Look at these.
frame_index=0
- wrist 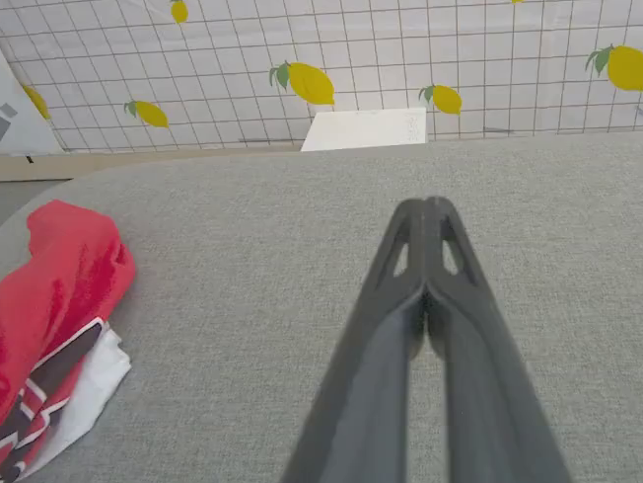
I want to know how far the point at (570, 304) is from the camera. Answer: Approximately 0.254 meters.
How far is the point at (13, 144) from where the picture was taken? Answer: 1.165 meters from the camera.
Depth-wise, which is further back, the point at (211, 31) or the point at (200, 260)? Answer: The point at (211, 31), by depth.
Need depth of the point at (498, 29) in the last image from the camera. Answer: 0.779 meters from the camera.
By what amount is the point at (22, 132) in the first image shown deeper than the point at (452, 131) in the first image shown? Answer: The point at (22, 132) in the first image shown is farther by 0.210 meters.
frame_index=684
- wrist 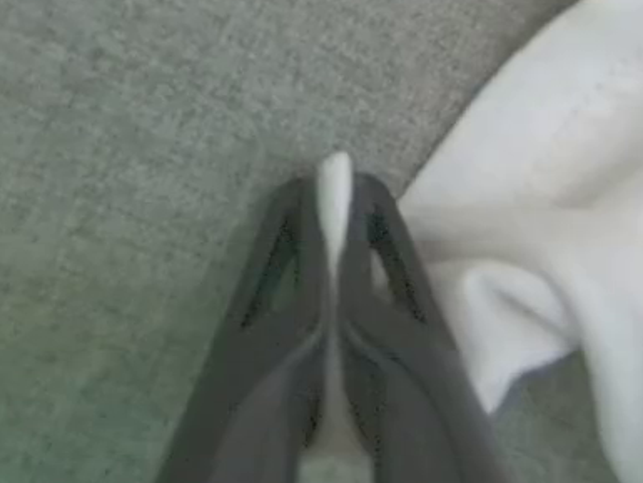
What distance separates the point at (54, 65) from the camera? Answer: Roughly 0.087 meters.
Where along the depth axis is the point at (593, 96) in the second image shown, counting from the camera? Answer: About 0.107 meters.
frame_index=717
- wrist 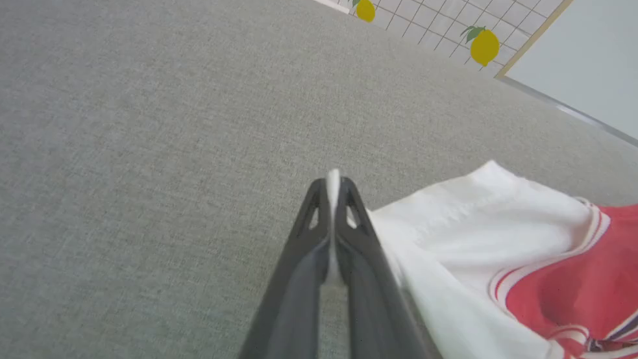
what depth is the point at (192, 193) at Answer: It's about 0.180 meters away.
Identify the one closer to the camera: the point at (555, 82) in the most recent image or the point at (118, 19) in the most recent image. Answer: The point at (118, 19) in the most recent image sits closer.
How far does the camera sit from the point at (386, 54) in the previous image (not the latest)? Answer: Depth: 0.101 meters.
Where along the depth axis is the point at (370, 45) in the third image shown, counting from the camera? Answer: Looks like 0.339 meters.
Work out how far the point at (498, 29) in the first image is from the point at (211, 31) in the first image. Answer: Around 0.522 meters.
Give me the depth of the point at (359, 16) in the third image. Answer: Looks like 0.856 meters.
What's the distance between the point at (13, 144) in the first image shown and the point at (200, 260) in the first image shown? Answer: My estimate is 1.038 meters.
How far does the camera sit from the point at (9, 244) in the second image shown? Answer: It's 0.088 meters away.
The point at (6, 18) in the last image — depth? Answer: The camera is 0.211 meters from the point at (6, 18) in the last image.
